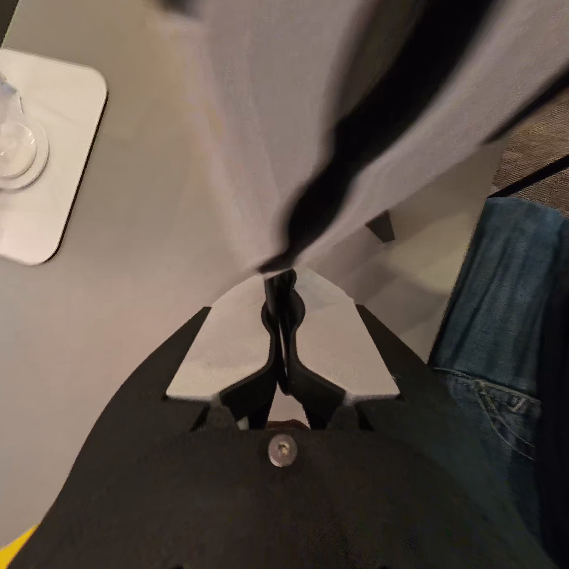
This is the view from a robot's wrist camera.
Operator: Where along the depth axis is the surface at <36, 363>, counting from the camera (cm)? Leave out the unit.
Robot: 26.3
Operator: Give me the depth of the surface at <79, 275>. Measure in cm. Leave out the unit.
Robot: 26.3
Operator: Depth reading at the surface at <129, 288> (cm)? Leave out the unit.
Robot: 25.7
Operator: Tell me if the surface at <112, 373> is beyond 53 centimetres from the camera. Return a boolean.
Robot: False
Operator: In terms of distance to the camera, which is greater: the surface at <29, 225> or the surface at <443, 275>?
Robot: surface at <29, 225>
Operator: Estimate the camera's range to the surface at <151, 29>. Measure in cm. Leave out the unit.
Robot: 26.8
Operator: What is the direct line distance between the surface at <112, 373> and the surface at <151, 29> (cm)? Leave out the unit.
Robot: 38.3
